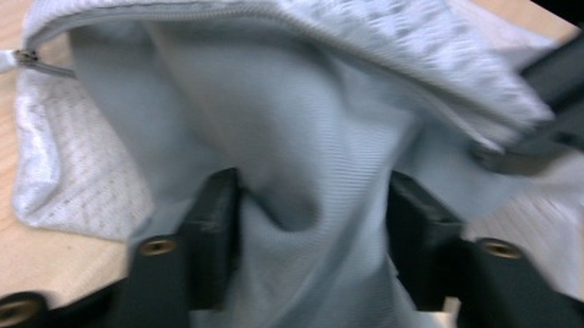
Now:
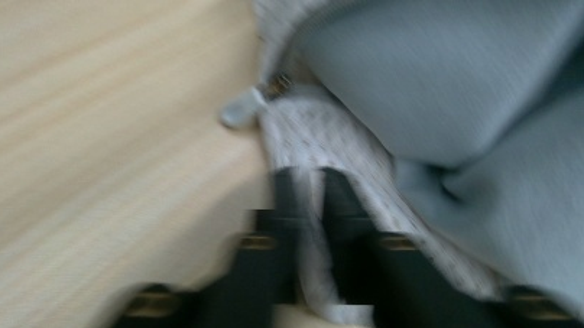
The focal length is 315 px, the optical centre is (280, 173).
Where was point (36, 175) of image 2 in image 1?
out of view
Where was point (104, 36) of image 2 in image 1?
out of view
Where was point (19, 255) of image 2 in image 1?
out of view
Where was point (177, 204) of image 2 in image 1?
out of view
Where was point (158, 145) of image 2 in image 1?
out of view
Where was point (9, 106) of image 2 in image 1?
out of view
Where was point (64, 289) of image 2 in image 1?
out of view
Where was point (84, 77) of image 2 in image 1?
out of view
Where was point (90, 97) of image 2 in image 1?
out of view
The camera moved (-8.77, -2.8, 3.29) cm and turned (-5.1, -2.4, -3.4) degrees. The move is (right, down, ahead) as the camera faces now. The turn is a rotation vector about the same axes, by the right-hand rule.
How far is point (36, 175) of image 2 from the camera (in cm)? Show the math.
In image 1: out of view, so can't triangulate
Depth by eye ≈ 10.9 cm
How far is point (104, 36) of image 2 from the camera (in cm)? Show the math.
In image 1: out of view, so can't triangulate
Depth by eye ≈ 13.3 cm
